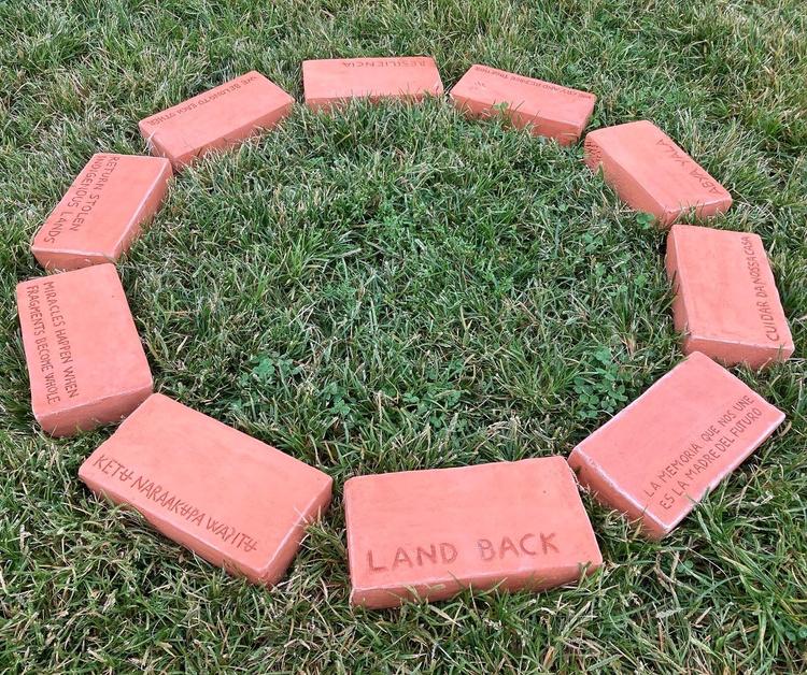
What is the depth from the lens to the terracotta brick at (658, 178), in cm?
97.0
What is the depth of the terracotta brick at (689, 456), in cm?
71.8
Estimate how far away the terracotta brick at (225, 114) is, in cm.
102.7
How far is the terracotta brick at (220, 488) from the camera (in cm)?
68.2
